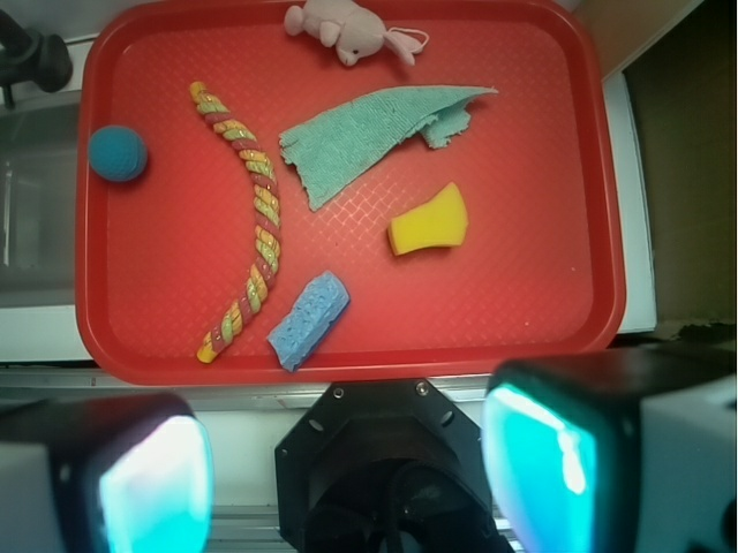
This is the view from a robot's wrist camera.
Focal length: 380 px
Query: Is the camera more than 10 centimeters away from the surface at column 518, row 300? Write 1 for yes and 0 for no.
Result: 1
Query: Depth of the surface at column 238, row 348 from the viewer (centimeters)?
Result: 27.7 centimeters.
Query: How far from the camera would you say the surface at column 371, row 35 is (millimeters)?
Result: 273 millimeters.
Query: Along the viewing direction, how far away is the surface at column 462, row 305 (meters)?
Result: 0.284 meters.
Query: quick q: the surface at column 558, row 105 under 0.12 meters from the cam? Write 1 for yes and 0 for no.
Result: 0
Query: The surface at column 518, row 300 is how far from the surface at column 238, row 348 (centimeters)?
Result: 21.3 centimeters.
